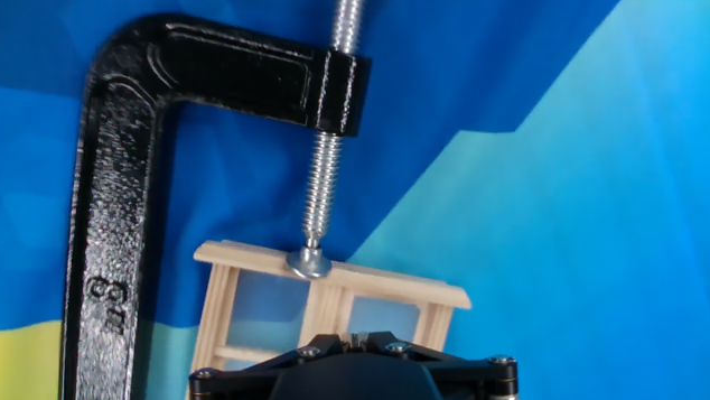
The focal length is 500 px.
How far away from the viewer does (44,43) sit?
0.25 metres

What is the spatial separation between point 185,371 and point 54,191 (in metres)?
0.12

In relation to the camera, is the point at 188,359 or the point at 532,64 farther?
the point at 188,359

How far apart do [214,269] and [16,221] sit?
0.349 feet

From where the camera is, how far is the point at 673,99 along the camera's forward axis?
0.27m

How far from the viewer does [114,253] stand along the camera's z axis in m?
0.26

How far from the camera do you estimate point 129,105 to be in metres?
0.25

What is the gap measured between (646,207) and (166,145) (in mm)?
264

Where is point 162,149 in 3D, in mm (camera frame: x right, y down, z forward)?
(-96, -25, 255)

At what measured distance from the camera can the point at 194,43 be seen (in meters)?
0.24

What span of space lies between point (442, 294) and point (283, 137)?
0.391 feet

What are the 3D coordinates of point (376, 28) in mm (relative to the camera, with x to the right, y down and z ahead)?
(11, -86, 255)

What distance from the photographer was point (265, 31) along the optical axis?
0.25 m

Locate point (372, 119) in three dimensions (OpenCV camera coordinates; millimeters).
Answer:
(9, -42, 265)

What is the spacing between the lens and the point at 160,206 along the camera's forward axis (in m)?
0.27

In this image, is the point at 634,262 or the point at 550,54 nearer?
the point at 550,54

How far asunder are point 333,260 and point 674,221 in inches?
7.74

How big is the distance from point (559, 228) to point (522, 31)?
4.29 inches

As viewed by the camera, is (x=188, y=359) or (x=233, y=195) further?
(x=188, y=359)

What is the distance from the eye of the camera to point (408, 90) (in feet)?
0.86

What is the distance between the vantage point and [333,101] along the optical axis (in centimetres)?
23.4
